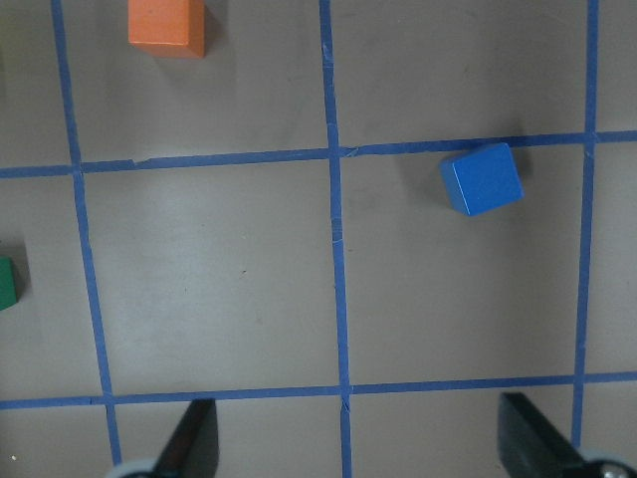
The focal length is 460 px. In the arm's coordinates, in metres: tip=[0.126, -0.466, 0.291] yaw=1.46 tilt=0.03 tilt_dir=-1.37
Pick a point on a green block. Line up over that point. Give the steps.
Green block: pixel (7, 288)
Where the gripper would land: (343, 267)
Offset right in the picture ≈ -0.328 m
Offset up in the picture ≈ -0.016 m
Picture right, in the arm's axes = (cos(yaw), sin(yaw)) = (cos(1.46), sin(1.46)) = (0.111, 0.994)
Picture up, in the arm's axes = (-sin(yaw), cos(yaw)) = (-0.994, 0.111)
Move = offset right * picture right + offset up * picture up = -0.328 * (0.111, 0.994) + (-0.016) * (-0.994, 0.111) = (-0.021, -0.328) m
New position = tip + move = (0.126, -0.466) + (-0.021, -0.328) = (0.105, -0.794) m
Distance to move = sqrt((-0.021)^2 + (-0.328)^2) = 0.329 m
Lined up before moving (within 0.02 m)? 0.329 >= 0.02, so no
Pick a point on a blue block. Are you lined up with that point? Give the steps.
Blue block: pixel (481, 178)
Where the gripper would land: (343, 267)
Offset right in the picture ≈ 0.115 m
Offset up in the picture ≈ 0.083 m
Picture right, in the arm's axes = (cos(yaw), sin(yaw)) = (cos(1.46), sin(1.46)) = (0.111, 0.994)
Picture up, in the arm's axes = (-sin(yaw), cos(yaw)) = (-0.994, 0.111)
Move = offset right * picture right + offset up * picture up = 0.115 * (0.111, 0.994) + 0.083 * (-0.994, 0.111) = (-0.070, 0.124) m
New position = tip + move = (0.126, -0.466) + (-0.070, 0.124) = (0.056, -0.342) m
Distance to move = sqrt((-0.070)^2 + 0.124^2) = 0.142 m
Lined up (within 0.02 m)? 0.142 >= 0.02, so no
